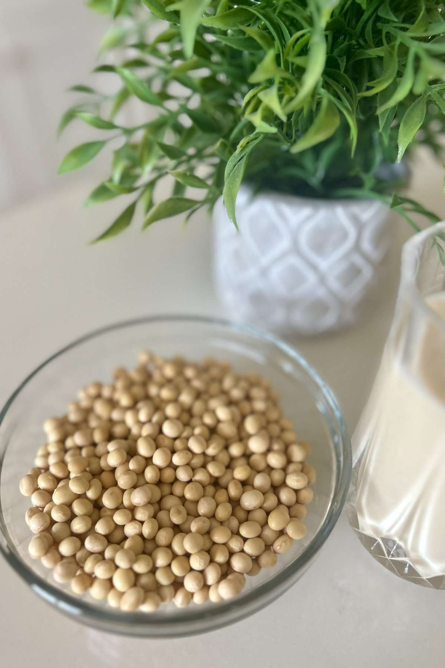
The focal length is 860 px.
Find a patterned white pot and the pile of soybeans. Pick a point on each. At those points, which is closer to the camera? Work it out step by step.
Patterned white pot: pixel (297, 259), depth: about 38.1 cm
Pile of soybeans: pixel (168, 485), depth: about 33.7 cm
Depths: 33.7 < 38.1
Closer: pile of soybeans
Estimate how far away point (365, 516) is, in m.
0.332
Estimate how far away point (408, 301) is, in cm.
28.0
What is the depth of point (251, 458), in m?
0.350
